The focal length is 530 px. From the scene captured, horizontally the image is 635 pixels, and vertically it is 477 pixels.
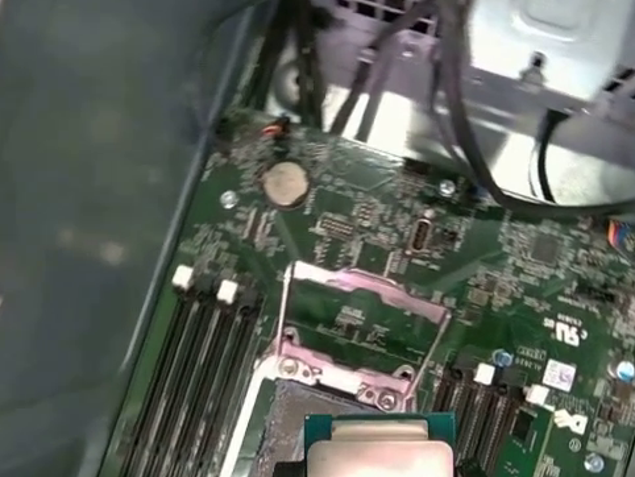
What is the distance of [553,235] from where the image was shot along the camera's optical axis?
0.771 ft

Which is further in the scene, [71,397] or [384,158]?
[384,158]

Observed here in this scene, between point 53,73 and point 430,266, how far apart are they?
0.165m

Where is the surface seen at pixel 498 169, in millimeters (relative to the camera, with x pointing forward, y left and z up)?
(255, -89, 34)

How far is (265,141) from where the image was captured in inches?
9.87

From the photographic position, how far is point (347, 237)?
0.242 meters

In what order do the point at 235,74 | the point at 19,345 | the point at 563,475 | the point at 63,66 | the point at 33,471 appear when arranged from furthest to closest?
the point at 235,74 > the point at 563,475 > the point at 33,471 > the point at 19,345 > the point at 63,66

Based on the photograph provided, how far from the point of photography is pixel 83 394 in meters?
0.205

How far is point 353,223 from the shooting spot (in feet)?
0.797

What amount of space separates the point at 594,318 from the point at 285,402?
14.6 centimetres

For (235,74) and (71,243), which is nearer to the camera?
(71,243)

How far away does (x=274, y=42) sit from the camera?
0.273m

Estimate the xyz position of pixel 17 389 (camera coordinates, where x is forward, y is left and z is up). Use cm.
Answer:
(16.2, 9.2, -4.6)

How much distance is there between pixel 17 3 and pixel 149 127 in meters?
0.086

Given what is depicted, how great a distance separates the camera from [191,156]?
241 mm

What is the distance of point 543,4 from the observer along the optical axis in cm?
16.5

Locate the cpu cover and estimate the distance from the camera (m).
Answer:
[366, 310], 0.237 m

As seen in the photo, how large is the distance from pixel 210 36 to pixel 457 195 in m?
0.126
